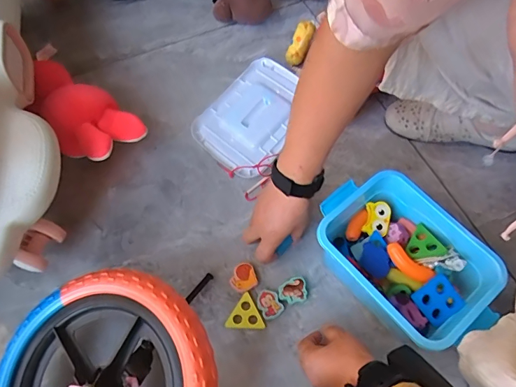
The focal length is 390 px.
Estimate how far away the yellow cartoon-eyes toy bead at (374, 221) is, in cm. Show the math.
Edges: (382, 200), (382, 236)
Physical span ~ 4.7 cm
Span in the image = 236 - 200 = 36 px
Distance from the camera = focal length * physical span / span in the image = 390 * 4.7 / 36 = 50.9 cm
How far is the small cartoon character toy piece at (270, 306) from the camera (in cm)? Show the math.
Edges: (261, 290), (277, 317)
Physical span ~ 4.1 cm
Span in the image = sqrt((277 - 261)**2 + (317 - 290)**2) = 31 px
Distance from the camera = focal length * physical span / span in the image = 390 * 4.1 / 31 = 51.6 cm
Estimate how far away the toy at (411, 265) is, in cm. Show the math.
Edges: (386, 247), (428, 280)
Physical span ~ 6.7 cm
Span in the image = sqrt((428 - 386)**2 + (280 - 247)**2) = 53 px
Distance from the camera = focal length * physical span / span in the image = 390 * 6.7 / 53 = 49.3 cm
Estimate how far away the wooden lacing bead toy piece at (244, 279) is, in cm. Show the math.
Edges: (243, 262), (243, 292)
Physical span ~ 4.2 cm
Span in the image = 292 - 262 = 30 px
Distance from the camera = focal length * physical span / span in the image = 390 * 4.2 / 30 = 54.6 cm
